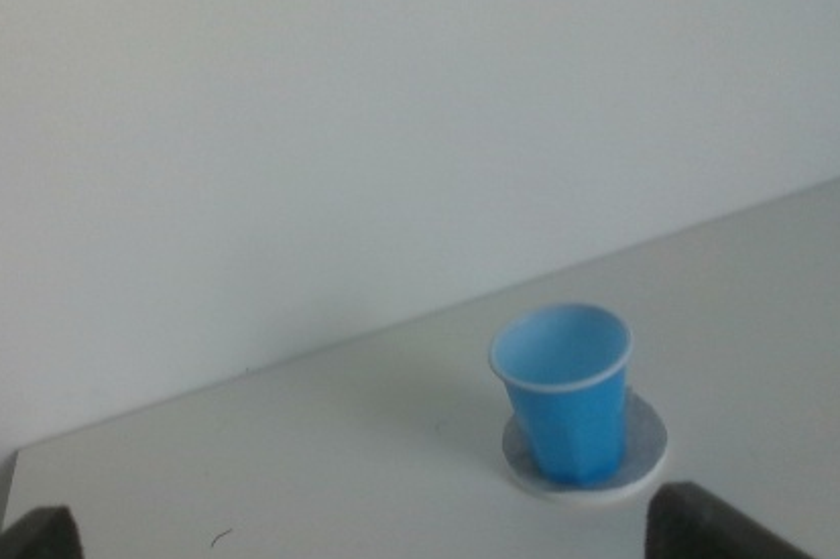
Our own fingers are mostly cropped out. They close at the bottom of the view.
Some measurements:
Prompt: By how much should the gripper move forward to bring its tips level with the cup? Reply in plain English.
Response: The along-axis distance from the fingertips to the cup works out to 37.2 centimeters.

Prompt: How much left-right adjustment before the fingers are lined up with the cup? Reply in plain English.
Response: The arm's lateral step to align the jaws with the cup is 11.7 centimeters right.

